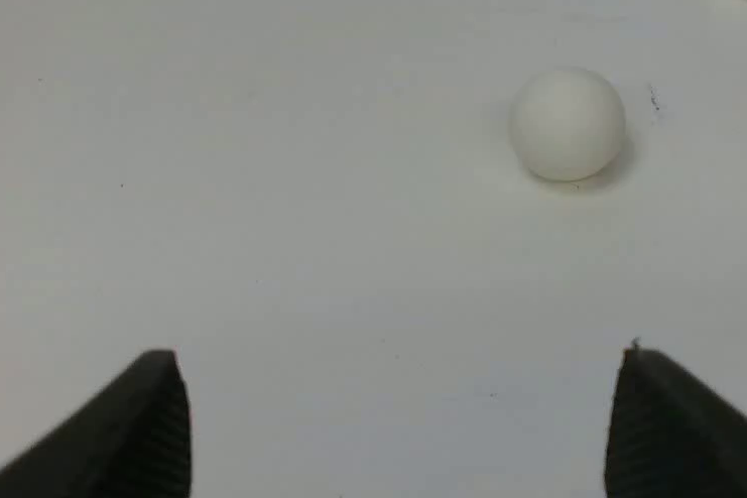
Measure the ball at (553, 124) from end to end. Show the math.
True size ≈ 3.9 cm
Edges: (510, 124), (625, 124)
Apparent size = 625 - 510 = 115 px
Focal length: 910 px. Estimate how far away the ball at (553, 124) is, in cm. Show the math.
Distance = focal length × true size / apparent size = 910 × 3.9 / 115 = 30.9 cm
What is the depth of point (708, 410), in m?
0.097
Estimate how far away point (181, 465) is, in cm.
11.3
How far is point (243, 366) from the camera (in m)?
0.287
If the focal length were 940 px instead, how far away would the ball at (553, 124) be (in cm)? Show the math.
Distance = focal length × true size / apparent size = 940 × 3.9 / 115 = 31.9 cm
